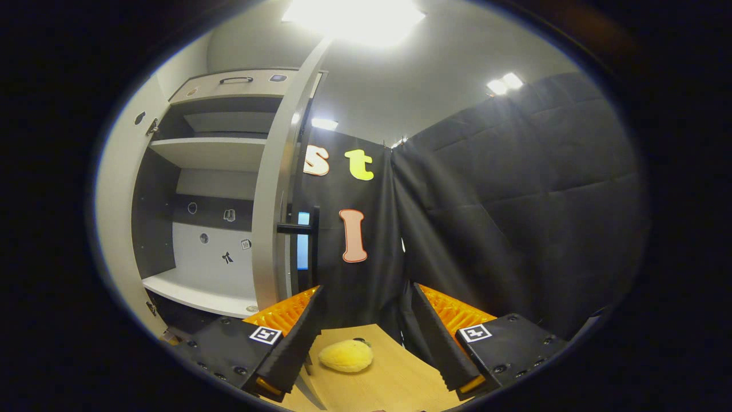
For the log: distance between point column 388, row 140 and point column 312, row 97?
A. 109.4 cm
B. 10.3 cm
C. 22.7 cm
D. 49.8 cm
A. 109.4 cm
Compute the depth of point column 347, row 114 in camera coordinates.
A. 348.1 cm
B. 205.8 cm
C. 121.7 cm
C. 121.7 cm
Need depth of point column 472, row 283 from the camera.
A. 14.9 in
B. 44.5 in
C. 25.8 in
C. 25.8 in
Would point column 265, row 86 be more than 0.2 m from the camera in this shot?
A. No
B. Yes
B. Yes
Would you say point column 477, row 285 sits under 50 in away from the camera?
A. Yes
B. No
A. Yes
